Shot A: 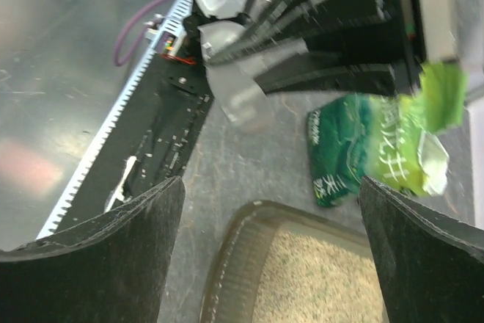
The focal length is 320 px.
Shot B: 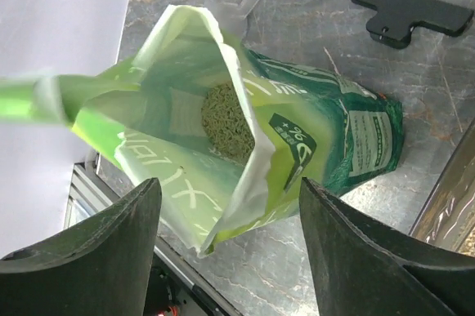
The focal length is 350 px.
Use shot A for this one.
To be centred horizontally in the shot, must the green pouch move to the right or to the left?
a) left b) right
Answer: a
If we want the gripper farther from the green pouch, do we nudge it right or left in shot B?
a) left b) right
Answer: a
